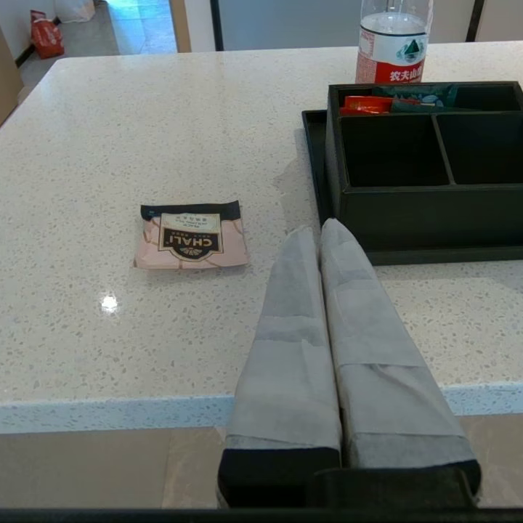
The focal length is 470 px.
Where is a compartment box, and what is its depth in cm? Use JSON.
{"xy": [442, 180], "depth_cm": 35.7}
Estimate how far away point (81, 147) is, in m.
0.526
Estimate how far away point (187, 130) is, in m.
0.548
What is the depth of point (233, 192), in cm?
45.4
